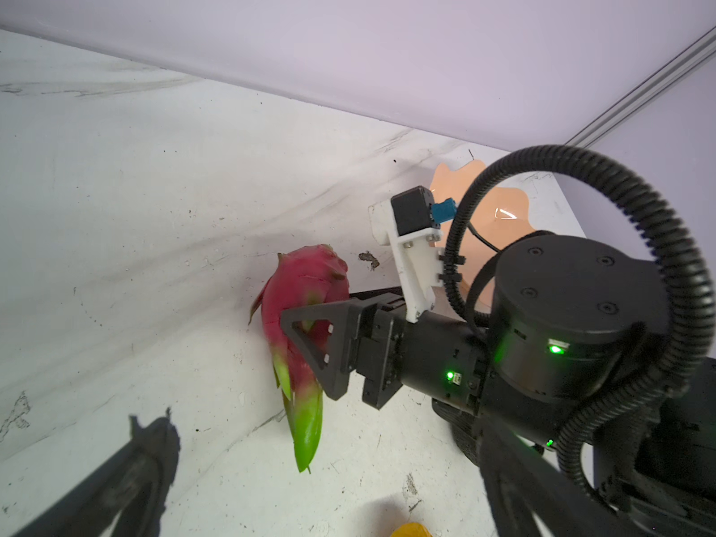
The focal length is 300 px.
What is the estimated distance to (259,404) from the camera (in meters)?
0.285

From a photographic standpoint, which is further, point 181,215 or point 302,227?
point 302,227

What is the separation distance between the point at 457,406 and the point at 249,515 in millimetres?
197

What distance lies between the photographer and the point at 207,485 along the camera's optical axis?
24.3cm

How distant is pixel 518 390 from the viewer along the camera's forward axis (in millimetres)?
170

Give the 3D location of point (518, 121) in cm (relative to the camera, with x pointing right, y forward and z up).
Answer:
(33.8, 66.7, 29.1)

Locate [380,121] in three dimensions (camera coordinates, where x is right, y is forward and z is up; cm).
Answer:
(4.0, 56.6, 25.7)

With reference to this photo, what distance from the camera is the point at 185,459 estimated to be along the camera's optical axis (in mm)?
243

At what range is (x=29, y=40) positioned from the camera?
325mm

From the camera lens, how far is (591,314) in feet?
0.432

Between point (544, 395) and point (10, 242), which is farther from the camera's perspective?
point (10, 242)

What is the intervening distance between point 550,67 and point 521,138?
160mm

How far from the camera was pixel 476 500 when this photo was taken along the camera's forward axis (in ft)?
1.134

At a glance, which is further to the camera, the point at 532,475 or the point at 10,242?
the point at 10,242

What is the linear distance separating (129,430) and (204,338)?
3.46 inches

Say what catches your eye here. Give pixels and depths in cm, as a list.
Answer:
- dragon fruit (306, 288): 25.8 cm

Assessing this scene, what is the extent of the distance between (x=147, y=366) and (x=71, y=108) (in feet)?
0.977

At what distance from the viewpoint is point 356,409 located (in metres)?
0.327
